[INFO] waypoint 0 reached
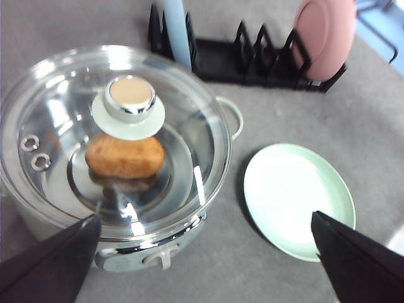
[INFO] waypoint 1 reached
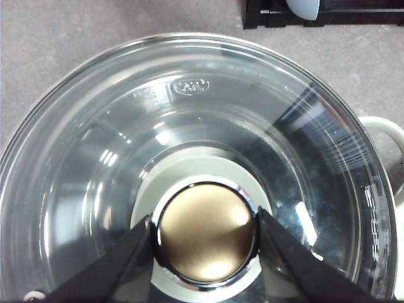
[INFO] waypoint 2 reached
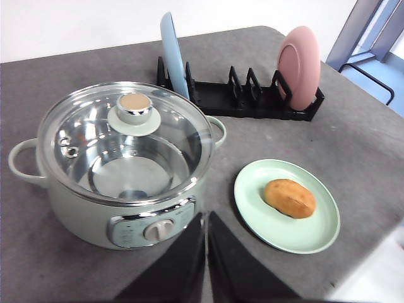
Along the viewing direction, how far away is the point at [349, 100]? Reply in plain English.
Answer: I'd say 0.887 metres.
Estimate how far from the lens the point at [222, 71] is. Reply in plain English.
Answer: Roughly 0.859 metres from the viewpoint.
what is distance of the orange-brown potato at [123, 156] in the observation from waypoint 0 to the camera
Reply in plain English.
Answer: Roughly 0.341 metres.
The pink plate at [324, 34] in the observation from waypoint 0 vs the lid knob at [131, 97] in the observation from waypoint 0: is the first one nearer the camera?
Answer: No
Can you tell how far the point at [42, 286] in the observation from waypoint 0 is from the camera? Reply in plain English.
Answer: Depth: 0.076 metres.
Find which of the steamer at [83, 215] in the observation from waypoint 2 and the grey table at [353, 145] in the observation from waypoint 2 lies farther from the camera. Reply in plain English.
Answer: the grey table
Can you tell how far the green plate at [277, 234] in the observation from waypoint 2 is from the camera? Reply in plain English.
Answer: About 0.509 metres.
